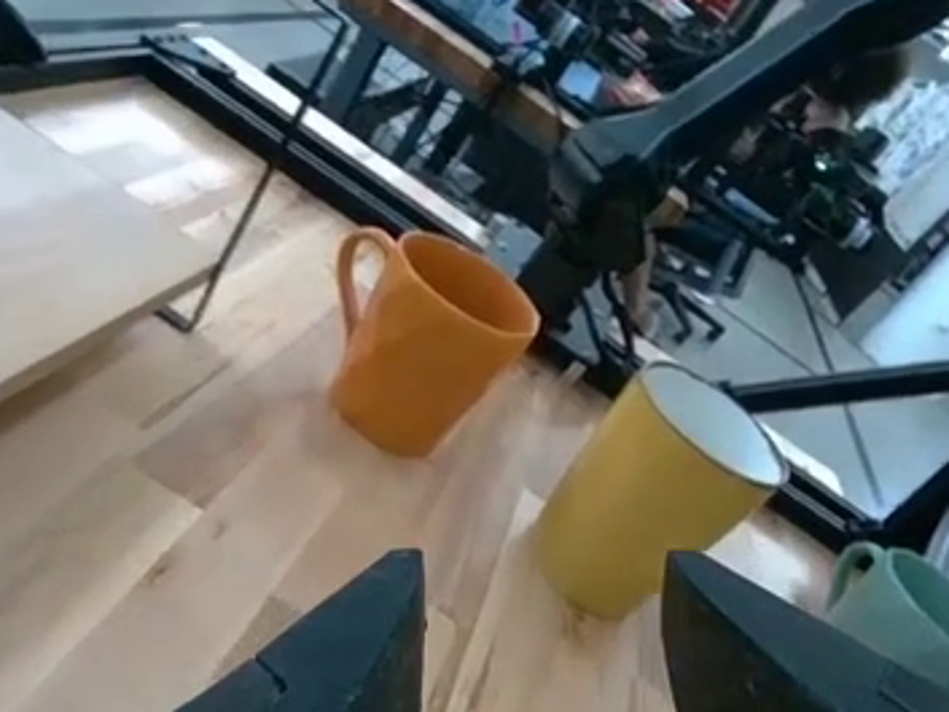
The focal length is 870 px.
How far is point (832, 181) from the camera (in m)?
1.94
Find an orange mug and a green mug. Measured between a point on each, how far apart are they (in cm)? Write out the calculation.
Orange mug: at (444, 326), depth ≈ 43.7 cm
Green mug: at (910, 611), depth ≈ 47.5 cm
Gap in the image plane ≈ 29.5 cm
Depth gap = 47.5 − 43.7 = 3.8 cm
Distance = √(gap in the image plane² + depth gap²) = √(29.5² + 3.8²) = 29.7 cm
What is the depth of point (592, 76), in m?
1.92
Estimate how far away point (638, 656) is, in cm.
47.4
